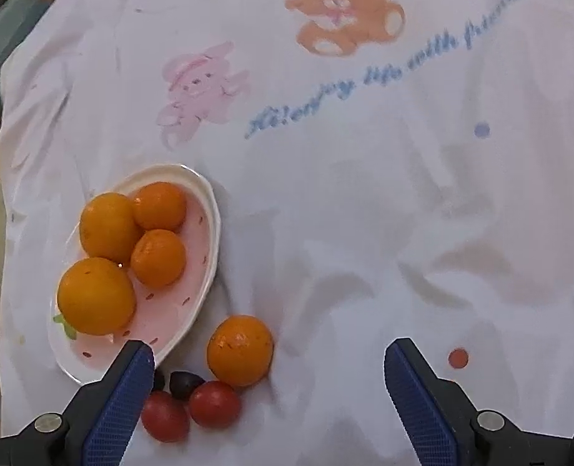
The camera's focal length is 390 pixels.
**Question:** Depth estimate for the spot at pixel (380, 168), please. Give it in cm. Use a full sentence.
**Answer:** The range from the camera to the spot at pixel (380, 168) is 24.3cm.

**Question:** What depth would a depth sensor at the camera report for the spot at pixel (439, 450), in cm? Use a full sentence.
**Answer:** The distance between the lens and the spot at pixel (439, 450) is 7.3cm.

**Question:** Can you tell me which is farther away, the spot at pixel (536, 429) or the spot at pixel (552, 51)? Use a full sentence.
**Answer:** Between the spot at pixel (536, 429) and the spot at pixel (552, 51), the greater distance from the camera belongs to the spot at pixel (552, 51).

